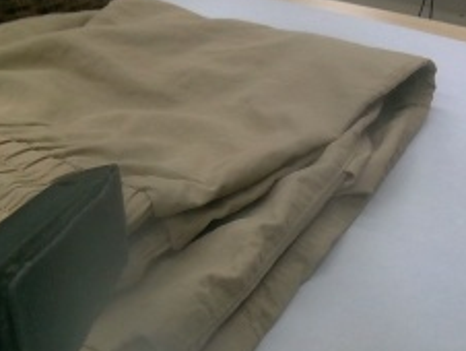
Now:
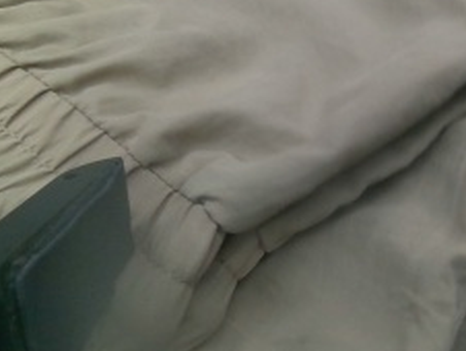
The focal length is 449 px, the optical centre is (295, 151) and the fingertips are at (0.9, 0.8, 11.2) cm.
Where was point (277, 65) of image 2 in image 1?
[189, 154]
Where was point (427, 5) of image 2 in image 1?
[277, 123]
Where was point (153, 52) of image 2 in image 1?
[113, 146]
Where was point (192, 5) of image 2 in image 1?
[138, 128]
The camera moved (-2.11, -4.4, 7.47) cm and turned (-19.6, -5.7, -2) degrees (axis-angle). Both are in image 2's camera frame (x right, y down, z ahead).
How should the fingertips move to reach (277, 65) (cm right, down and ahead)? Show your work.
Match in image 1: (189, 154)
Lens distortion: small
Without the rotation = (189, 154) rotated by (19.6, 5.7, 2) degrees = (234, -7)
Parallax in y = -7 - 65 = -72 px
Pixels from centre = -7 - 151 = -158 px
Depth = (focal length * move down - pixels from centre * move ahead) / parallax = (449 * (-4.4) - (-158) * 7.47) / (-72) = (-1975.6 - (-1180.26)) / (-72) = -795.34 / (-72) = 11.0 cm
Right of the camera = (x - centre x) * depth / focal length = (277 - 295) * 11.0 / 449 = -0.4 cm
Down from the camera = (y - centre y) * depth / focal length = (65 - 151) * 11.0 / 449 = -2.1 cm
Offset = (right, down, depth) - fingertips = (-0.4, -2.1, 11.0) - (0.9, 0.8, 11.2) = (-1.3, -2.9, -0.2) cm
Between the fingers? no
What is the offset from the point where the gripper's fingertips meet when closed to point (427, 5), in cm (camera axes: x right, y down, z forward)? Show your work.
Match in image 1: (277, 123)
Lens distortion: small
Without the rotation = (277, 123) rotated by (19.6, 5.7, 2) degrees = (326, -41)
Parallax in x = 326 - 427 = -101 px
Pixels from centre = 326 - 295 = 31 px
Depth = (focal length * move right - pixels from centre * move ahead) / parallax = (449 * (-2.11) - 31 * 7.47) / (-101) = (-947.39 - 231.57) / (-101) = -1178.96 / (-101) = 11.7 cm
Right of the camera = (x - centre x) * depth / focal length = (427 - 295) * 11.7 / 449 = 3.4 cm
Down from the camera = (y - centre y) * depth / focal length = (5 - 151) * 11.7 / 449 = -3.8 cm
Offset = (right, down, depth) - fingertips = (3.4, -3.8, 11.7) - (0.9, 0.8, 11.2) = (2.5, -4.6, 0.5) cm
Between the fingers? no
